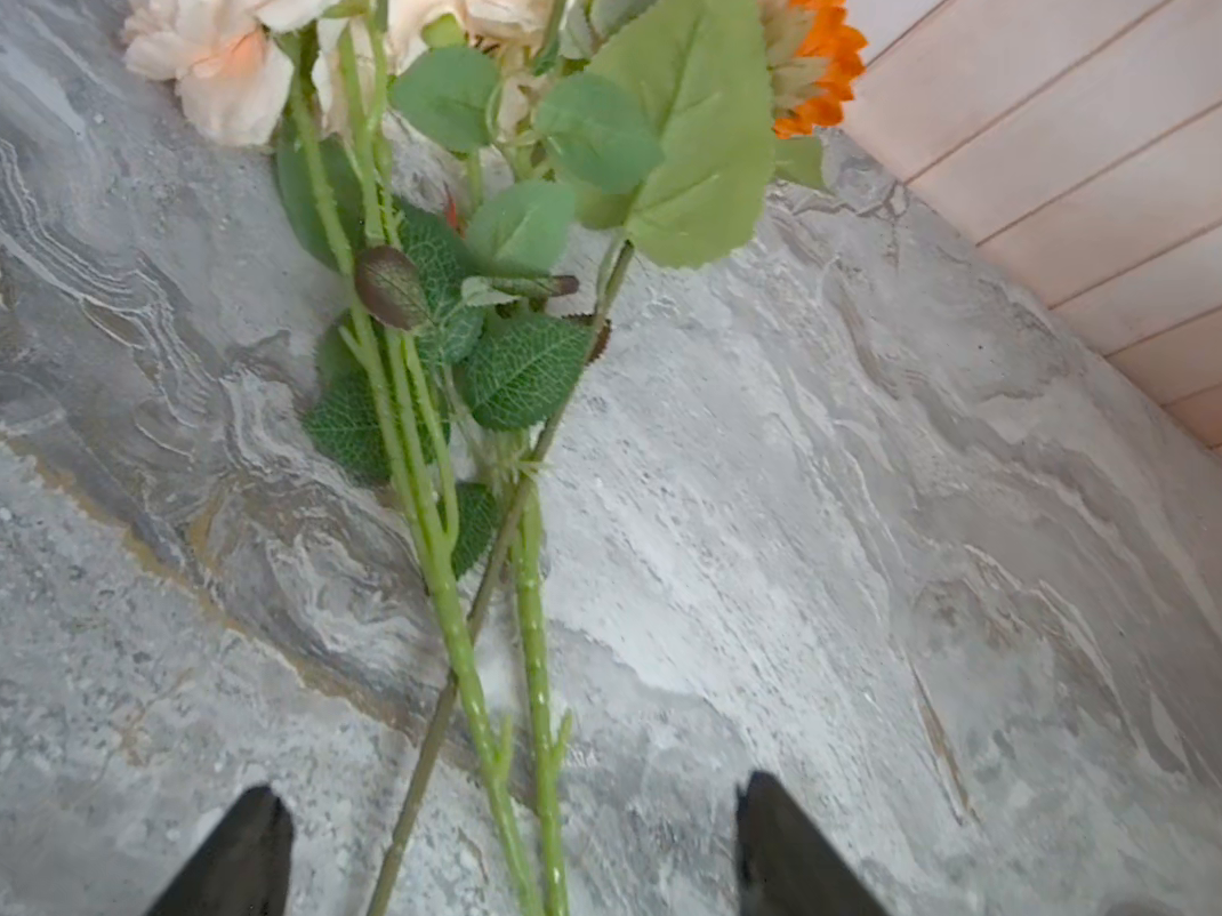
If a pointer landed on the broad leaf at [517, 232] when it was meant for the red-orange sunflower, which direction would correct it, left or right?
Right.
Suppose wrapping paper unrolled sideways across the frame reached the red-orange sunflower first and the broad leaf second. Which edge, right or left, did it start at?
Right.
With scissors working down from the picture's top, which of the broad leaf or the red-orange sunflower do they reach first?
The red-orange sunflower.
